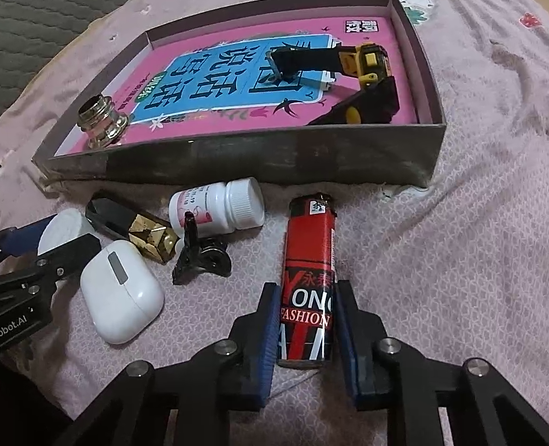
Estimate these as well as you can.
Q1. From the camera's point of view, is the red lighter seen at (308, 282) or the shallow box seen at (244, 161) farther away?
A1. shallow box

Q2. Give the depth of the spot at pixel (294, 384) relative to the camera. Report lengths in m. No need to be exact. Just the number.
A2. 0.10

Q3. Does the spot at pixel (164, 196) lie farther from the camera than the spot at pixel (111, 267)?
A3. yes

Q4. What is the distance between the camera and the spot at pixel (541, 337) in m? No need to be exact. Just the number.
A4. 0.08

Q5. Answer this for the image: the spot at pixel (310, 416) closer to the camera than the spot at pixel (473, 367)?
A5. no

